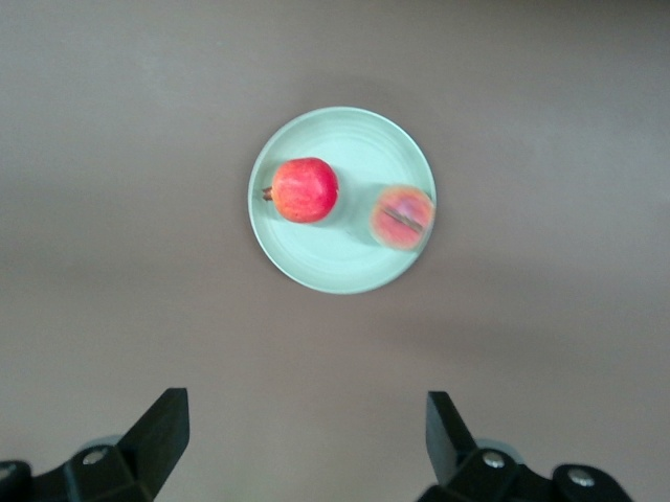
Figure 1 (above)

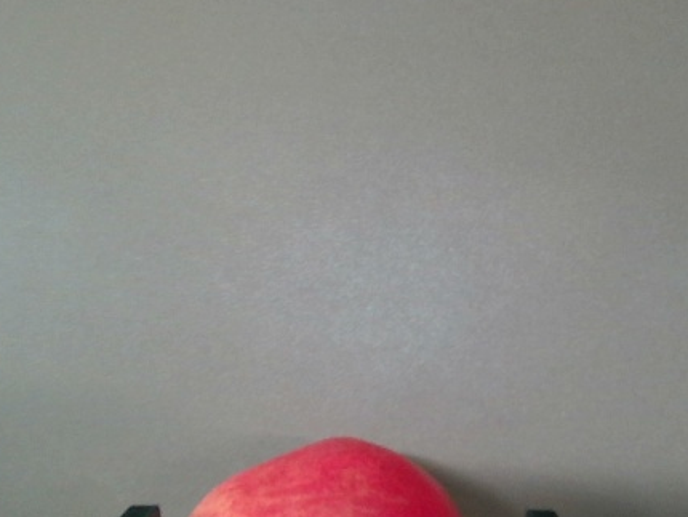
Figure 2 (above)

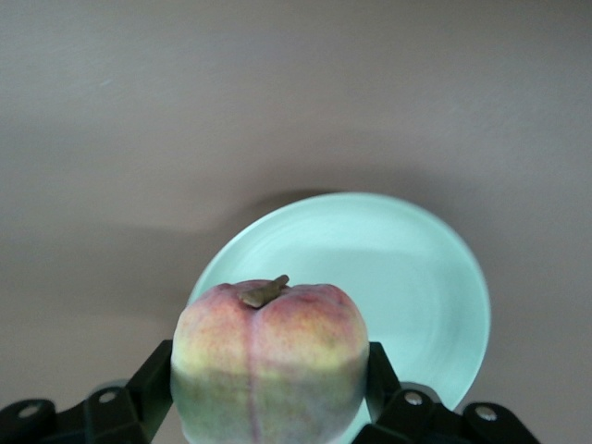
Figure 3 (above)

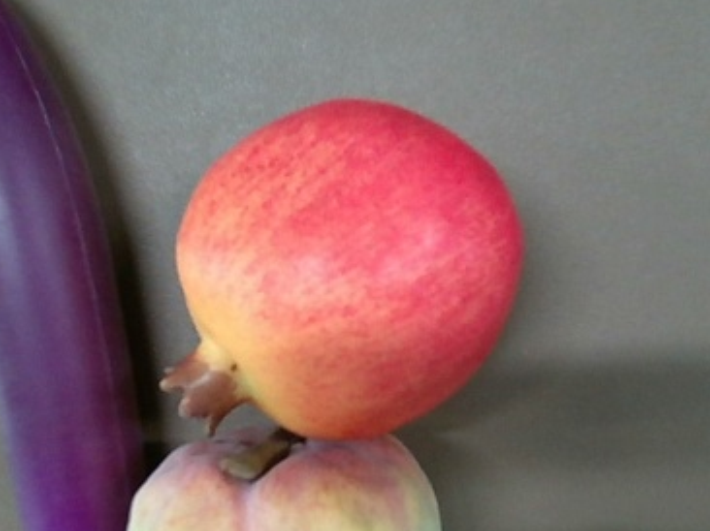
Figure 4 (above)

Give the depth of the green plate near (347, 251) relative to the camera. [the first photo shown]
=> 20.7 inches.
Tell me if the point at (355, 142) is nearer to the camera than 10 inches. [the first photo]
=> No.
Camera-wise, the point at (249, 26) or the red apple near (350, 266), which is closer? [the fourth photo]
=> The red apple near (350, 266).
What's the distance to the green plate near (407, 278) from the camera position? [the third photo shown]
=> 10.9 inches.
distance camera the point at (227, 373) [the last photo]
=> 6.1 inches.
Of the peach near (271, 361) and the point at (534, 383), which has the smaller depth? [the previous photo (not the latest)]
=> The peach near (271, 361).
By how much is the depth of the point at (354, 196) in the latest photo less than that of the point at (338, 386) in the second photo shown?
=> 2.4 inches.
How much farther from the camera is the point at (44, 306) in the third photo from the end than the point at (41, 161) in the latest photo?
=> 1.8 inches.
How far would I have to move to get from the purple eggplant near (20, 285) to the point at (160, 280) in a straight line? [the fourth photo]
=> 1.8 inches.
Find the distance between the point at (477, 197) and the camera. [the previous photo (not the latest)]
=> 10.8 inches.
